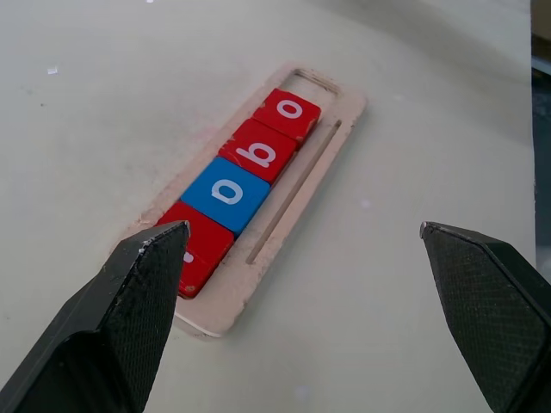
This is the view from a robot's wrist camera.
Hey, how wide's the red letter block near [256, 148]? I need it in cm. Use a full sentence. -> For the red letter block near [256, 148], the width is 3.1 cm.
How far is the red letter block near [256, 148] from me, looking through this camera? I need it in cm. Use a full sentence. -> Along the camera's viewing axis, the red letter block near [256, 148] is 17.4 cm out.
